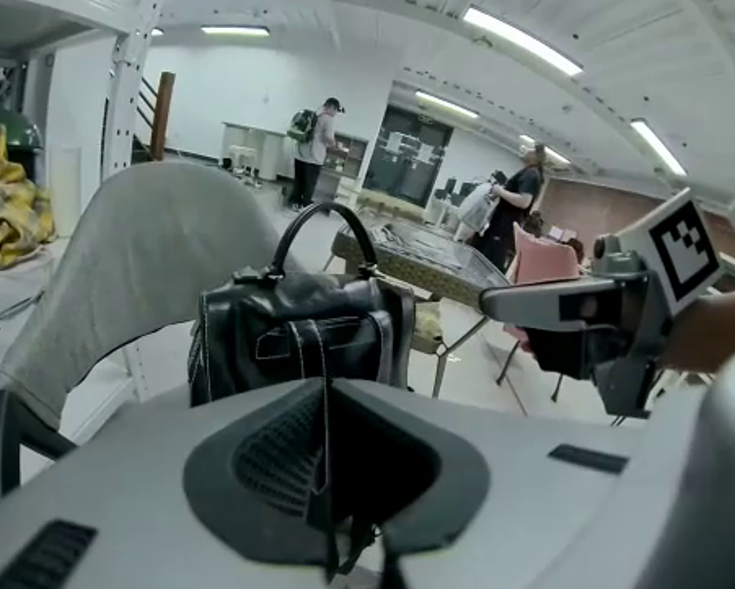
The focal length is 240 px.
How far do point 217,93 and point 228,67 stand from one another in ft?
1.692

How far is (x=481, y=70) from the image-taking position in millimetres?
3131

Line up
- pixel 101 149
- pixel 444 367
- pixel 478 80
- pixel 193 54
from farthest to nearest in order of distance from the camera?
pixel 478 80, pixel 193 54, pixel 444 367, pixel 101 149

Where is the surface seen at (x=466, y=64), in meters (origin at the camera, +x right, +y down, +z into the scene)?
(1.864, -3.697, 3.054)

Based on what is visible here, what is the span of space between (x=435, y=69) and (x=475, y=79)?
2.383 ft

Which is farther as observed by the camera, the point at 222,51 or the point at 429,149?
the point at 429,149

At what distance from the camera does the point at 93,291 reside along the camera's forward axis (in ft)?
0.661

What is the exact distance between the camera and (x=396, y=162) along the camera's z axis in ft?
14.940

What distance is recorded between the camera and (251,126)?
311.5cm

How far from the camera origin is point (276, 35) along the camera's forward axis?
2.567m

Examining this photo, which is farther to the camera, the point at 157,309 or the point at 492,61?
the point at 492,61

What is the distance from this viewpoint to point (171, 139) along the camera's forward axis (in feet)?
9.235

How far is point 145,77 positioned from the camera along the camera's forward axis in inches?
81.25

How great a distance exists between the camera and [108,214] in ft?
0.664

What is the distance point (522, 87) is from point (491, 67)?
0.737 metres

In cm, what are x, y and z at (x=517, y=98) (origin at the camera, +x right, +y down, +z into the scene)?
(300.8, -348.8, 357.0)

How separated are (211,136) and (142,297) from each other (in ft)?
14.272

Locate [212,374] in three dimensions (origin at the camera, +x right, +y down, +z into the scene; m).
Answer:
(-0.123, 0.069, 0.174)

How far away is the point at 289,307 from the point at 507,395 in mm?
1787

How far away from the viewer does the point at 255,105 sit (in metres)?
3.020

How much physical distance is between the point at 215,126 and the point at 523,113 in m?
5.893

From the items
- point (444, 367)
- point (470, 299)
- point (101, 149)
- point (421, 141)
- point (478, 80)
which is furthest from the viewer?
point (421, 141)

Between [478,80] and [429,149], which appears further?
[429,149]
